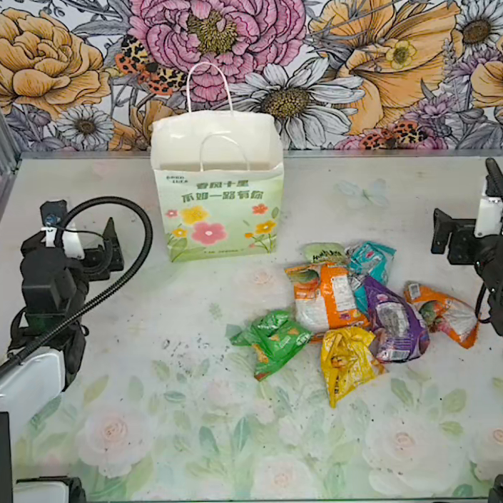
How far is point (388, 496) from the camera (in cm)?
79.1
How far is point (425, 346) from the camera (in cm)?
90.1
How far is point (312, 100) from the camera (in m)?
1.166
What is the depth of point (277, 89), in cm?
114.0
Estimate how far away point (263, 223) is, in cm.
97.8
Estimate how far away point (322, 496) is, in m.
0.793
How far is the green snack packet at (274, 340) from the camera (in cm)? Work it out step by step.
Edges: (259, 318), (289, 363)
Physical span ≈ 9.1 cm
Span in pixels = √((289 - 259)² + (363 - 318)²) = 54 px
Focal length ≈ 540 px
Distance from the camera = focal length · physical span / span in pixels = 540 · 9.1 / 54 = 91.0 cm
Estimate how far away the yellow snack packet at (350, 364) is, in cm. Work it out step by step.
Edges: (323, 370), (377, 358)
Physical span ≈ 8.9 cm
Span in pixels = √((377 - 323)² + (370 - 358)²) = 55 px
Distance from the camera = focal length · physical span / span in pixels = 540 · 8.9 / 55 = 87.4 cm
